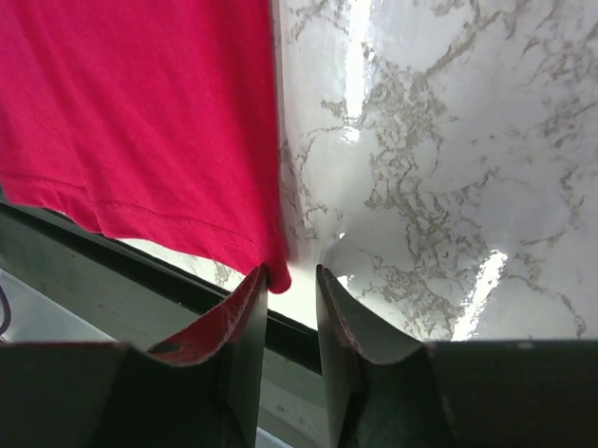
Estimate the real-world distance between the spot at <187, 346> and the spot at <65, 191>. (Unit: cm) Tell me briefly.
About 18.2 centimetres.
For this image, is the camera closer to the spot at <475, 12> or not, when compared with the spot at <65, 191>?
Yes
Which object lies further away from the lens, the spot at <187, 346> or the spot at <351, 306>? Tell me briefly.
I'd go with the spot at <351, 306>.
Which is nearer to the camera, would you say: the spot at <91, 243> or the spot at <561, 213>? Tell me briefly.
Closer: the spot at <561, 213>
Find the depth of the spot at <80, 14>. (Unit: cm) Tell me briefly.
13.3 centimetres from the camera.
